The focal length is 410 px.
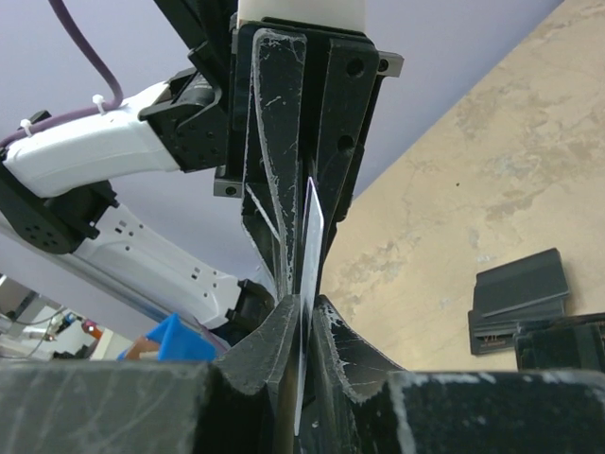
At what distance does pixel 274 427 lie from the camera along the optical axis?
49 millimetres

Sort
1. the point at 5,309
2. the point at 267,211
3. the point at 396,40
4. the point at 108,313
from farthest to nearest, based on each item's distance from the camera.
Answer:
1. the point at 5,309
2. the point at 108,313
3. the point at 396,40
4. the point at 267,211

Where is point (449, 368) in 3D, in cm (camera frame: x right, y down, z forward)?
(15.7, 15.1, 43.1)

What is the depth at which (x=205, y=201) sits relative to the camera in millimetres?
803

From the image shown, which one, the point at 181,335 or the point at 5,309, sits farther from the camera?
the point at 5,309

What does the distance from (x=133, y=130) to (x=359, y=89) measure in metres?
0.210

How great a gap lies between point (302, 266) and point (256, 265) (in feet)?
2.442

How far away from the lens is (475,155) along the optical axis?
611mm

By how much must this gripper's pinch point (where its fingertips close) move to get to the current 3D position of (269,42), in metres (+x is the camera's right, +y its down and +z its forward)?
(-0.014, -0.103, 0.018)

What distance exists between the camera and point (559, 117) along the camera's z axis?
1.740 feet

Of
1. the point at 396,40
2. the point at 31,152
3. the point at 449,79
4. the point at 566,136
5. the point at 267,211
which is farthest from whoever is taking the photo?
the point at 449,79

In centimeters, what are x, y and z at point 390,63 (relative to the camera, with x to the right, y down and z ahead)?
(4.1, -7.6, 19.2)

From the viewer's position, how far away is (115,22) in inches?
24.90

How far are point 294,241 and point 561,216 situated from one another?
39.7 centimetres

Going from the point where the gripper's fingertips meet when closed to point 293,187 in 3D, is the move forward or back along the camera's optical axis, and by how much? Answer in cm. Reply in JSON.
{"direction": "forward", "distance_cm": 2.7}

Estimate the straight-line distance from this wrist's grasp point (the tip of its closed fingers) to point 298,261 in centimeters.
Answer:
2.2

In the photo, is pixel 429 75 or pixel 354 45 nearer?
pixel 354 45

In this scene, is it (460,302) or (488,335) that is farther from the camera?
(460,302)

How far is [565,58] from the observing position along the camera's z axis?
590 millimetres

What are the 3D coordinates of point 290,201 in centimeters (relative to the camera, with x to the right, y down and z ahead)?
(-0.5, -1.1, 17.4)

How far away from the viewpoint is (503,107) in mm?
629

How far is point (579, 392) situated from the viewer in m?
0.031

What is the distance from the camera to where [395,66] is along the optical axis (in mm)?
194

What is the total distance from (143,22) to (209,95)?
454 mm

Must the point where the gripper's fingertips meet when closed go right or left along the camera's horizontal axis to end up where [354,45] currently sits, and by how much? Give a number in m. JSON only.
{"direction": "right", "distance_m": 0.021}

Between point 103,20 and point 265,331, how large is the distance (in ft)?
2.278

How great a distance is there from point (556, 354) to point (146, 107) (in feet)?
1.292
